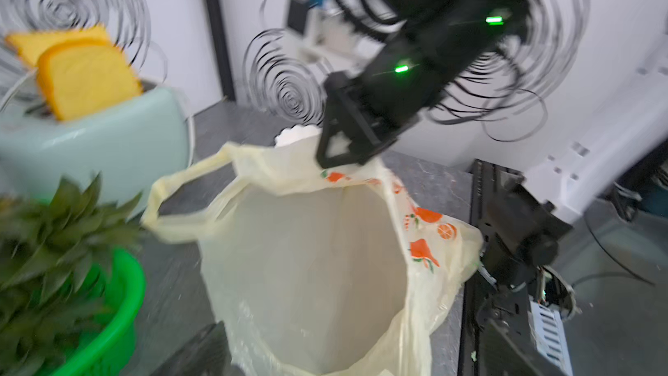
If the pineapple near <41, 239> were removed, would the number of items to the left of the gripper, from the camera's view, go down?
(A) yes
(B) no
(A)
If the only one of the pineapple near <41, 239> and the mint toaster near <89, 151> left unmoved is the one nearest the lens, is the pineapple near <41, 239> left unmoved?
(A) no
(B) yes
(B)
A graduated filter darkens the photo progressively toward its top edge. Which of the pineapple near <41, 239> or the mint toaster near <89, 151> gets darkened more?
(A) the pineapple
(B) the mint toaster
(B)
